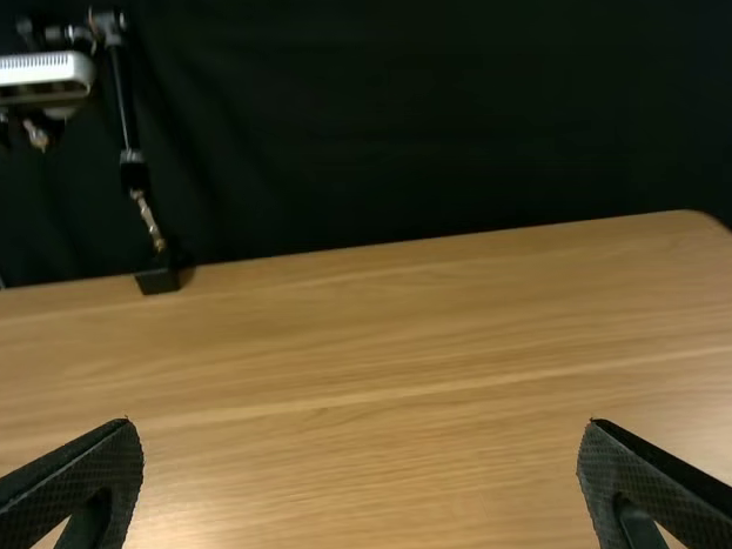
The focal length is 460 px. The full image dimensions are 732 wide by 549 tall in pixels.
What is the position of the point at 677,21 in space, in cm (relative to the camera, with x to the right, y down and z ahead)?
(36.2, -29.4, 53.3)

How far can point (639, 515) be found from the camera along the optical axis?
3.12 inches

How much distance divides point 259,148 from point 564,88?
404 mm

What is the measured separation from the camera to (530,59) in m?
0.556

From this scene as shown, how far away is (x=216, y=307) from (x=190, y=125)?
0.258 m

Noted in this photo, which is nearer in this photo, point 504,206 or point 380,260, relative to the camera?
point 380,260

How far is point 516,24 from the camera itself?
534 mm

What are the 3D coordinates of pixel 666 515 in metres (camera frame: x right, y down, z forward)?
(0.045, 0.036, 0.068)

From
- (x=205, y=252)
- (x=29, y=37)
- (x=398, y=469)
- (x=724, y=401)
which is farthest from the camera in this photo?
(x=205, y=252)

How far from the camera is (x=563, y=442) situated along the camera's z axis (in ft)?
1.200

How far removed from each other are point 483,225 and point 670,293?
27.1cm

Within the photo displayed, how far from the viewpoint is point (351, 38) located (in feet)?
1.781

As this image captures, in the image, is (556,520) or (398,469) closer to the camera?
(556,520)

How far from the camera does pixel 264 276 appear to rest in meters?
0.562

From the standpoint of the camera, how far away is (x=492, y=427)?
1.249 ft

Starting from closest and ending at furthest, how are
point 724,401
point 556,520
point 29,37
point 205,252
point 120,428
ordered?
1. point 120,428
2. point 556,520
3. point 724,401
4. point 29,37
5. point 205,252

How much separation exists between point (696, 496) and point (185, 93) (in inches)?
25.32

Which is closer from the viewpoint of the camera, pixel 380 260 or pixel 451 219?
pixel 380 260

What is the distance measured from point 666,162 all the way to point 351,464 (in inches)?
23.28

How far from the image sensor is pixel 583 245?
0.561 metres

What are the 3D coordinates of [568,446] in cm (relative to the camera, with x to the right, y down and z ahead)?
(16.1, 13.7, 36.3)

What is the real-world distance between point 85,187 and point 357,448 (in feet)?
1.793

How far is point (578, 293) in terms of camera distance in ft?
1.630
